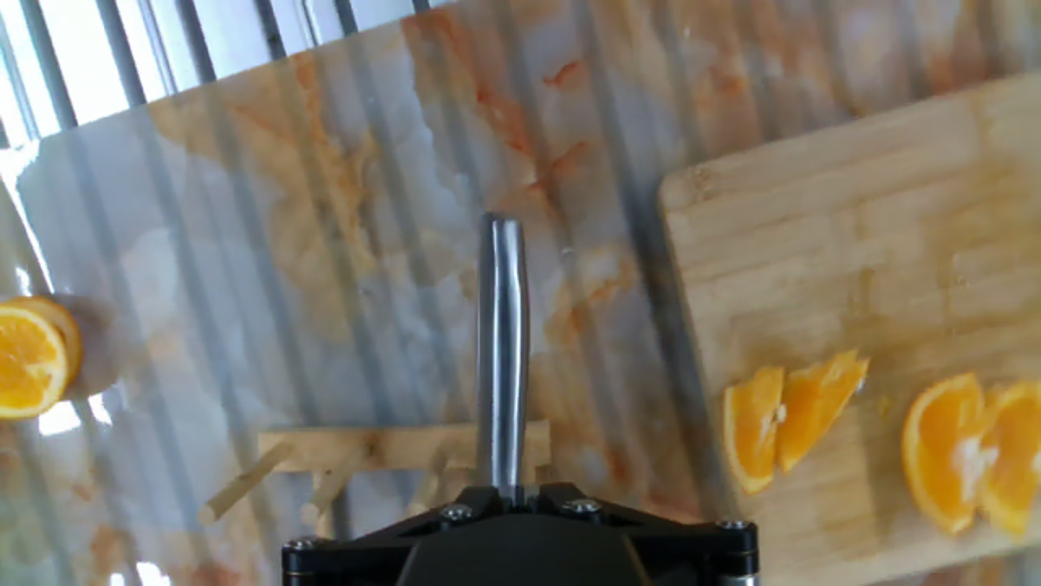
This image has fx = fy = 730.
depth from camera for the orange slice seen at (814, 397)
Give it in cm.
36.4

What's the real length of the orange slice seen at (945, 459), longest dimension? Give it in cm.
7.5

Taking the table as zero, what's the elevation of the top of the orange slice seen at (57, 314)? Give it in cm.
2.2

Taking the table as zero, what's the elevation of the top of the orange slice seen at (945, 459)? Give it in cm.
5.4

